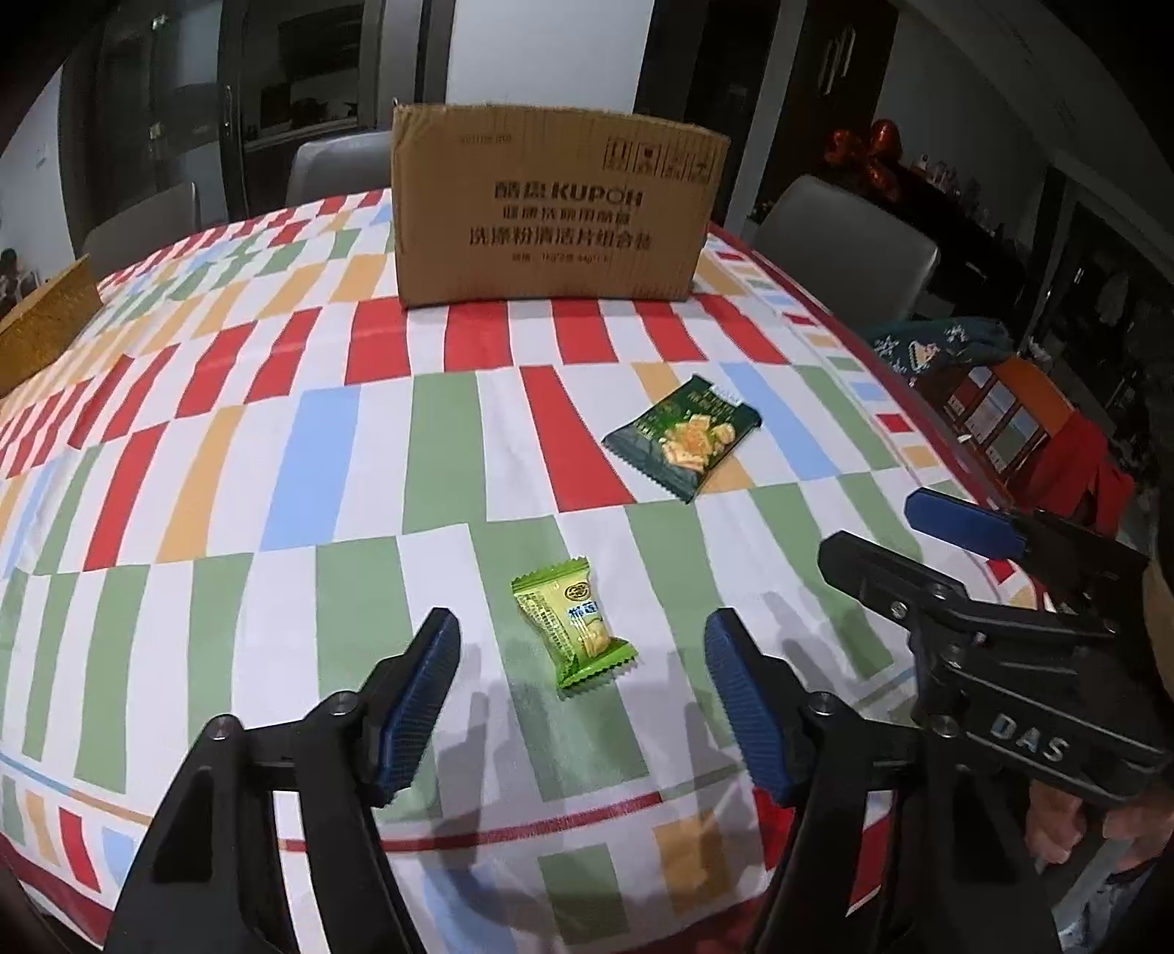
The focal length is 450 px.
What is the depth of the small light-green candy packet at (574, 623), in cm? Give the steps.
Real span ~ 4.3 cm
Opposite edges: (547, 566), (599, 674)
Apparent span = sqrt((599 - 547)**2 + (674 - 566)**2) = 120 px
Depth = focal length * real span / apparent span = 450 * 4.3 / 120 = 16.1 cm
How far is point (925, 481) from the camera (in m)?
0.255
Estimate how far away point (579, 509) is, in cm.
20.0
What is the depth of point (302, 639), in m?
0.143
